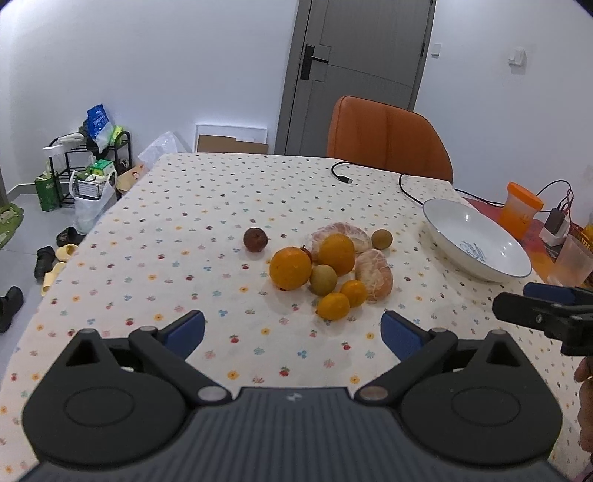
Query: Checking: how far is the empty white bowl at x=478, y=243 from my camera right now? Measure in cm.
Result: About 38.9 centimeters.
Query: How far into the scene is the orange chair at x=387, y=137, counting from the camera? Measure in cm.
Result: About 72.9 centimeters.
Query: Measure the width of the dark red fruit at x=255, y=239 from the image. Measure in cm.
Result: About 2.4 centimeters.
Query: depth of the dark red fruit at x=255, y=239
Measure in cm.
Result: About 28.0 centimeters.
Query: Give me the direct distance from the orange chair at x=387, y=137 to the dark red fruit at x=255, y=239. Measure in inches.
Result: About 24.8 inches.
